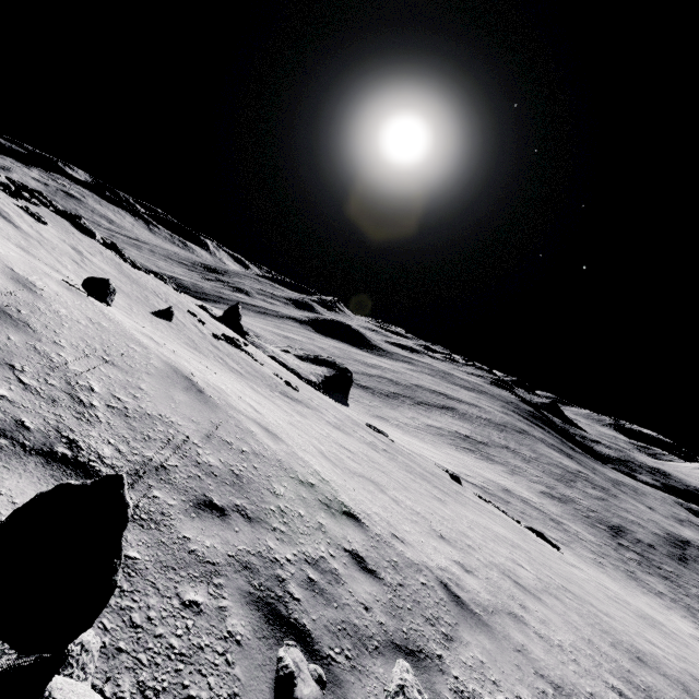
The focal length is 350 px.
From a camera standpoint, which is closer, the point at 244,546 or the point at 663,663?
the point at 244,546

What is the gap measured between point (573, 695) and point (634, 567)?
126ft

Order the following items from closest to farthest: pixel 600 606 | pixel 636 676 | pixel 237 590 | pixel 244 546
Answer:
pixel 237 590
pixel 244 546
pixel 636 676
pixel 600 606

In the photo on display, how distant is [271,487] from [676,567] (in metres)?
55.8

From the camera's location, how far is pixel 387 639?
3941 millimetres

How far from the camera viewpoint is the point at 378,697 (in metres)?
3.18

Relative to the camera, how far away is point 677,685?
28.4 ft

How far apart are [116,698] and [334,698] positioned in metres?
1.76

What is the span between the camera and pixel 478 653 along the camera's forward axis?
4992 mm

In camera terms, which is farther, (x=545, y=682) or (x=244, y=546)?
(x=545, y=682)

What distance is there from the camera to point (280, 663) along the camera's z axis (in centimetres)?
278

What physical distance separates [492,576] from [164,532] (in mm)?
8291

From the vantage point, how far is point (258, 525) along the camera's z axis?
4059 millimetres

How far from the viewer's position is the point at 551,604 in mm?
9016

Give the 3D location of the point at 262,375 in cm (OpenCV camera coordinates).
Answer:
(-392, 116, 1579)

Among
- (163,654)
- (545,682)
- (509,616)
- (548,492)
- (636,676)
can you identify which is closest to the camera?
(163,654)

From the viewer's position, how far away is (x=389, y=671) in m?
3.55

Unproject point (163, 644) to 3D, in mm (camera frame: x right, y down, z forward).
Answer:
(-1255, 1991, 2355)

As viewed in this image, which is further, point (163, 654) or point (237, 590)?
point (237, 590)

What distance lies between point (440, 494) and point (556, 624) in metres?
6.28

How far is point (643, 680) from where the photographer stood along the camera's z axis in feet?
25.7

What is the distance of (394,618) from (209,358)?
9.67 meters

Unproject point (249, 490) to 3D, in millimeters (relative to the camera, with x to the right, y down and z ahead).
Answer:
(-1293, 1831, 4523)
